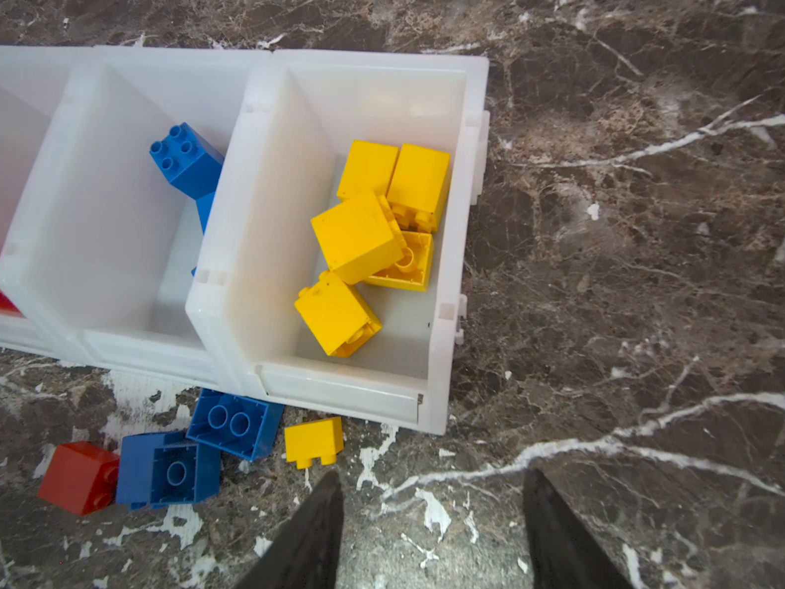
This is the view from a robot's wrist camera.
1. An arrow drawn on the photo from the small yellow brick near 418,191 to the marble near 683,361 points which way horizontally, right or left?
right
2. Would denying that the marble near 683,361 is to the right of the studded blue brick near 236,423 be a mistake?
yes
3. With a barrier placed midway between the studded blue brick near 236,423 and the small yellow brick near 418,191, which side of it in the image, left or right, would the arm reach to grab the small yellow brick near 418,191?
right
